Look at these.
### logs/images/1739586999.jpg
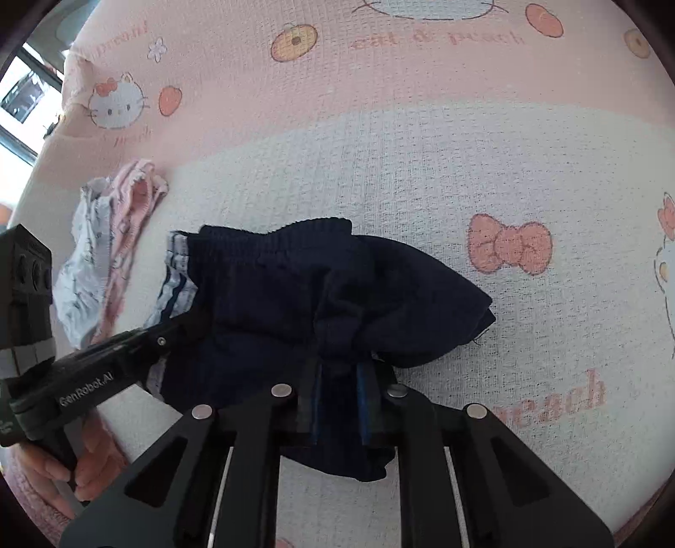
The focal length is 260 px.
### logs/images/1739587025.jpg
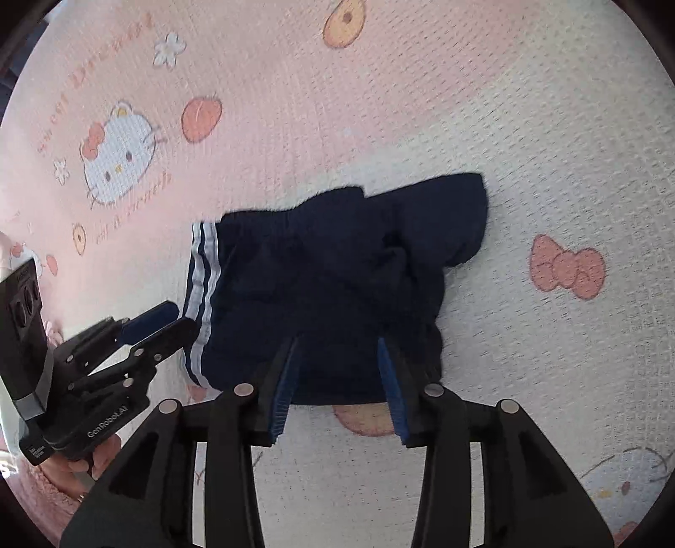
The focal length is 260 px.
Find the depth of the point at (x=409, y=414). In camera coordinates, the point at (x=409, y=414) has a depth of 72 mm.
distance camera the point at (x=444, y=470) The point at (x=444, y=470) has a depth from the camera of 47 mm.
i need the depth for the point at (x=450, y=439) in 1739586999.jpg From the lens, the point at (x=450, y=439) in 1739586999.jpg is about 69 mm away.
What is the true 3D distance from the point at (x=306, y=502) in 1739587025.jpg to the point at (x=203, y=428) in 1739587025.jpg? The estimated distance from the point at (x=203, y=428) in 1739587025.jpg to the point at (x=306, y=502) in 1739587025.jpg is 228 mm.
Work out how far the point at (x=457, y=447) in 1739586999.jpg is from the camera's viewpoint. The camera sees the point at (x=457, y=447) in 1739586999.jpg at a depth of 66 mm.
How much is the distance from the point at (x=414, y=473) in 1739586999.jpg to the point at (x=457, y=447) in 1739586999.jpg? The point at (x=414, y=473) in 1739586999.jpg and the point at (x=457, y=447) in 1739586999.jpg are 28 mm apart.
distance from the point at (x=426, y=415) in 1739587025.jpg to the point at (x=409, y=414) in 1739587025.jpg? The actual distance between the point at (x=426, y=415) in 1739587025.jpg and the point at (x=409, y=414) in 1739587025.jpg is close to 6 mm.
